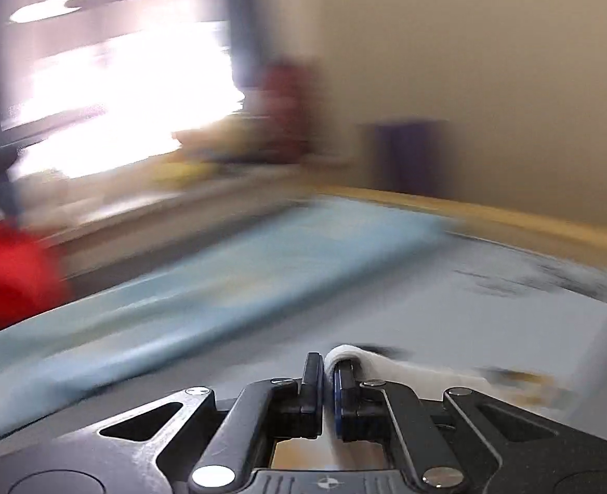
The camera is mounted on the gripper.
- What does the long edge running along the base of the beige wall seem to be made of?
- It seems to be made of light-coloured wood.
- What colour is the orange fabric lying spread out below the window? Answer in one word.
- Blue
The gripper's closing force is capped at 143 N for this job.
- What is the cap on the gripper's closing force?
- 143 N
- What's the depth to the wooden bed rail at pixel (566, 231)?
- ~55.1 centimetres.
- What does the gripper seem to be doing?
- It seems to be moving a piece of white cloth that it holds between its fingers.
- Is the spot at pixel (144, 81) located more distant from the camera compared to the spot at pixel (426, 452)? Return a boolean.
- True
